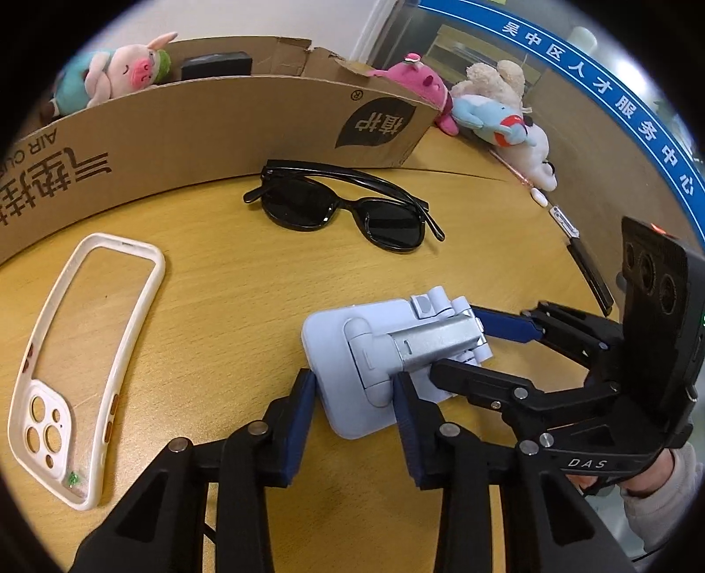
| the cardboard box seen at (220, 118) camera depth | 12 centimetres |
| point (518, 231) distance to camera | 32 centimetres |
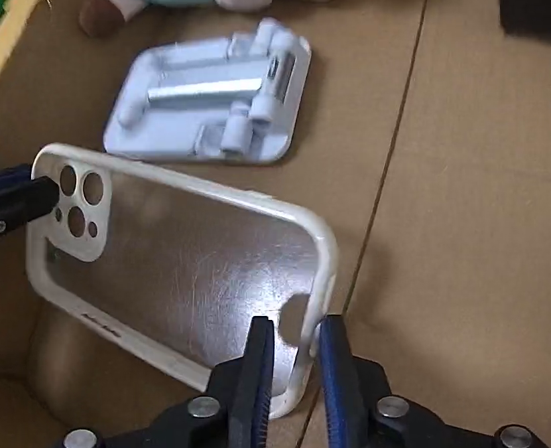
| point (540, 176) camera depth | 14 centimetres |
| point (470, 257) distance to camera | 15 centimetres |
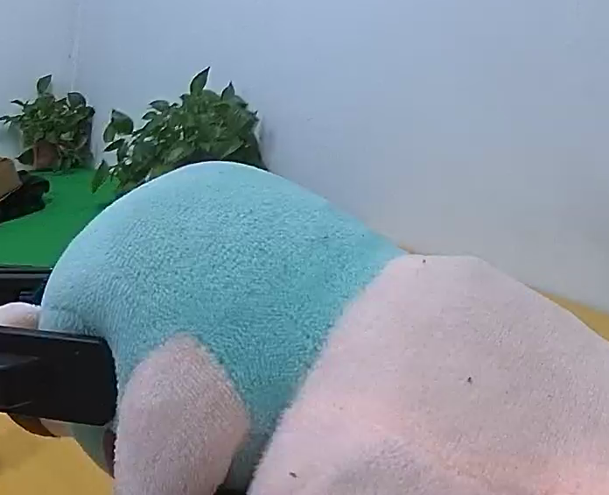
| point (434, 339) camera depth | 8 centimetres |
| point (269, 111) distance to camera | 134 centimetres |
